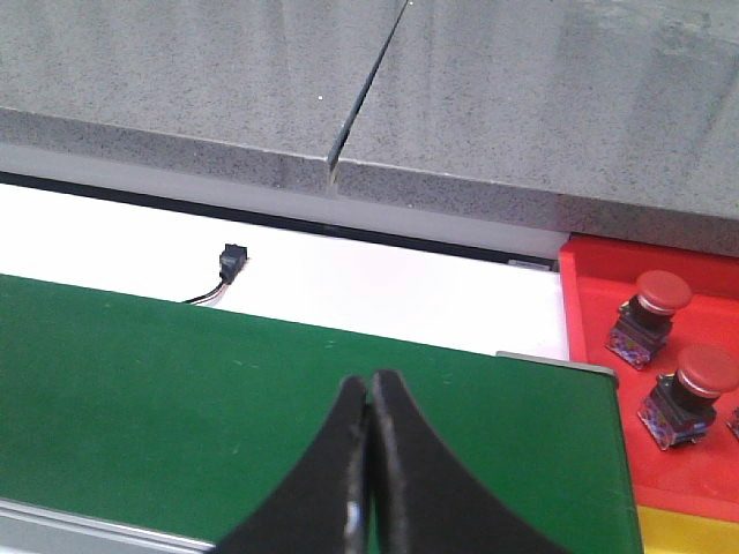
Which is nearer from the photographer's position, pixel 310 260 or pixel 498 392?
pixel 498 392

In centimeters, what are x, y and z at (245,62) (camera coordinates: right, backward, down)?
(-13.1, -62.1, -21.8)

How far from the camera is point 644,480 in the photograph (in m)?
0.387

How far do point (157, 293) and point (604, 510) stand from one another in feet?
1.235

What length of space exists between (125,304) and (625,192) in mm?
400

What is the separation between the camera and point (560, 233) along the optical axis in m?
0.510

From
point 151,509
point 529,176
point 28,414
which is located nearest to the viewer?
point 151,509

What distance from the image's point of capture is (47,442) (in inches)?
12.33

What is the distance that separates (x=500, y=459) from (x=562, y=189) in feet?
0.811

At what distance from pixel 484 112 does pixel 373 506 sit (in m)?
0.525

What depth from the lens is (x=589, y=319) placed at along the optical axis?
0.496m

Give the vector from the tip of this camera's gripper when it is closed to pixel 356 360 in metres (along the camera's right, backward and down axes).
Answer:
(-0.009, -0.248, 0.030)

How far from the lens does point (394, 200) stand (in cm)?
50.9

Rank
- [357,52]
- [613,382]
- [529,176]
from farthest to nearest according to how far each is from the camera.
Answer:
[357,52] → [529,176] → [613,382]

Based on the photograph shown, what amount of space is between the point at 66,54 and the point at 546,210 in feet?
1.707

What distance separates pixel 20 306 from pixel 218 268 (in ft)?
0.552

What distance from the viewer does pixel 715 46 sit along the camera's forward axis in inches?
29.18

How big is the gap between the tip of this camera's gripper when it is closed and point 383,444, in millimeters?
31

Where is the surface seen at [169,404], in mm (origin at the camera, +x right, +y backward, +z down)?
(-115, -335, 82)

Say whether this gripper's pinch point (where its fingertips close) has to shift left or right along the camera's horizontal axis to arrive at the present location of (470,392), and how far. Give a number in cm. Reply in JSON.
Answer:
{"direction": "right", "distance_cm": 6.2}

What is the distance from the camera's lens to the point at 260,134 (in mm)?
513

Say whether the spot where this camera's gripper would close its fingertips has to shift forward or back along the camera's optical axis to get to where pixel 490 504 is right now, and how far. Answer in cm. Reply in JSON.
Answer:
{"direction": "back", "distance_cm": 4.8}

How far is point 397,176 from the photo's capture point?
1.614ft

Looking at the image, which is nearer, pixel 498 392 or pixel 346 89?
pixel 498 392

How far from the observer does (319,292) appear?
506mm

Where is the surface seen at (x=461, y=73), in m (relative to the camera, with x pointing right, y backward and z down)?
(0.106, -0.635, -0.212)

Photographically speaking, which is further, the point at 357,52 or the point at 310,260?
the point at 357,52
